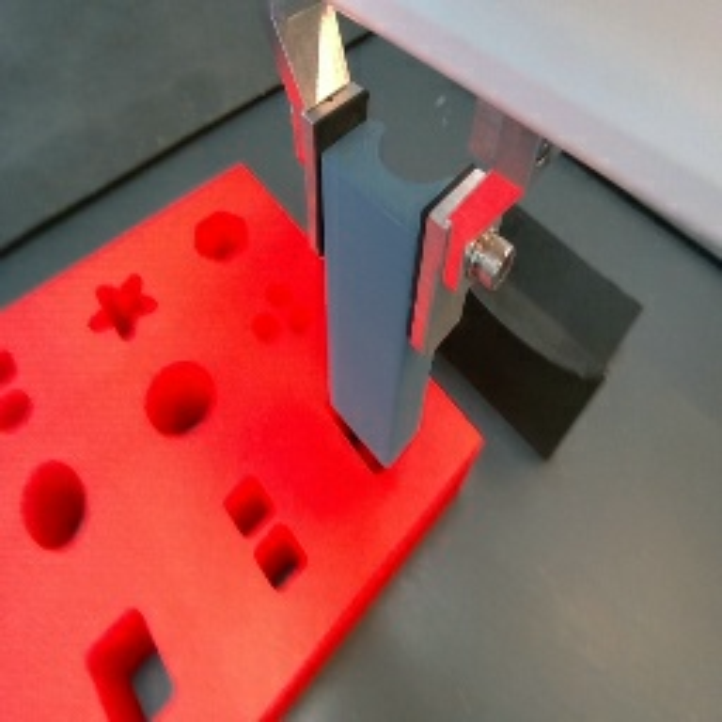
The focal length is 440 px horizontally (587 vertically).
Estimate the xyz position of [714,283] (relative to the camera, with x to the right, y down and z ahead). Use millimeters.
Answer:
(303, -51, 366)

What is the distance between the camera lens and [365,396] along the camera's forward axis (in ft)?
0.564

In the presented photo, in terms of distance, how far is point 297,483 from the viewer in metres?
0.220

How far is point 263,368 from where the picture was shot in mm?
249

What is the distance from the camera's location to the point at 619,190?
0.415 metres

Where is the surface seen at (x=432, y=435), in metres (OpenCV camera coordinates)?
(0.043, 0.029, 0.236)

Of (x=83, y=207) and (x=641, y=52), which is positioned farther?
(x=83, y=207)

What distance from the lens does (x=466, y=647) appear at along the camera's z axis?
23.7cm

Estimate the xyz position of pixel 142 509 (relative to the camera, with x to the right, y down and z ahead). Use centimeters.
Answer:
(-10.1, 5.2, 21.1)

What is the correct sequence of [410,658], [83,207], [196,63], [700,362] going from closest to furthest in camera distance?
[410,658], [700,362], [83,207], [196,63]

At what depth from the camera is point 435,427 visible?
9.39 inches

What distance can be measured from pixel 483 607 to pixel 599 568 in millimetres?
74

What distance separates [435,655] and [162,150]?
375 millimetres

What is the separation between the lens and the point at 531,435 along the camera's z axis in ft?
0.941

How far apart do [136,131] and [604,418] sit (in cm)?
41.2

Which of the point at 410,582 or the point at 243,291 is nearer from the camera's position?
the point at 410,582

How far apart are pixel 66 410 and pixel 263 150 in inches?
9.96

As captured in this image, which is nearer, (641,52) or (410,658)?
(641,52)

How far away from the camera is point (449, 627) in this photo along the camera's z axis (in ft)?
0.791

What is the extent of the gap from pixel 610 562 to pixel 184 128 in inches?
16.60

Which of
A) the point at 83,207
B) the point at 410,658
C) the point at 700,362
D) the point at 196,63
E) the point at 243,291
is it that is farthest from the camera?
the point at 196,63

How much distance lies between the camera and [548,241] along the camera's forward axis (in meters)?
0.330

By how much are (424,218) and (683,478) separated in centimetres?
27.6
